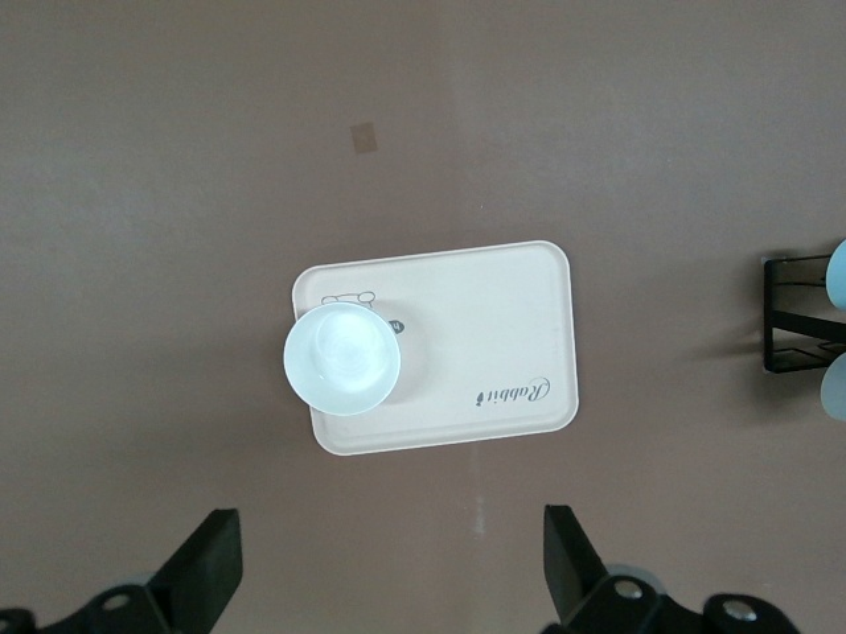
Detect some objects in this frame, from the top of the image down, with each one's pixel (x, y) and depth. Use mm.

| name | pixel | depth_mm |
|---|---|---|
| black metal rack | [791, 284] | 571 |
| white rectangular tray | [485, 336] | 581 |
| light blue cup | [343, 358] | 567 |

